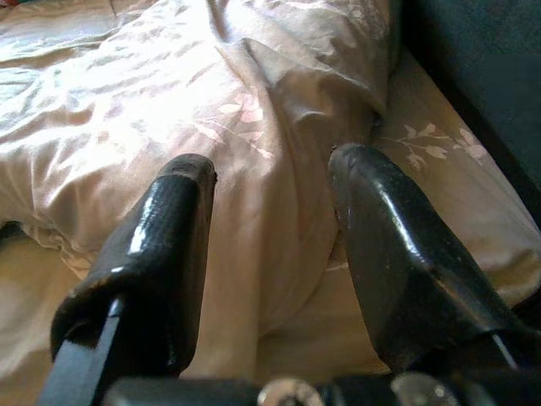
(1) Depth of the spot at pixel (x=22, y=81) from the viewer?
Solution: It's about 585 mm away.
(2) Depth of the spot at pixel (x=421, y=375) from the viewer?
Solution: It's about 54 mm away.
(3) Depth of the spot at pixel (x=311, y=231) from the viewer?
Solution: It's about 251 mm away.
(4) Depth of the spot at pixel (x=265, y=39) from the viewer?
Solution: It's about 318 mm away.
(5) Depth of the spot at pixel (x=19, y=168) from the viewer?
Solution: It's about 275 mm away.
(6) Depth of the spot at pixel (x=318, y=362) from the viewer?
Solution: It's about 274 mm away.
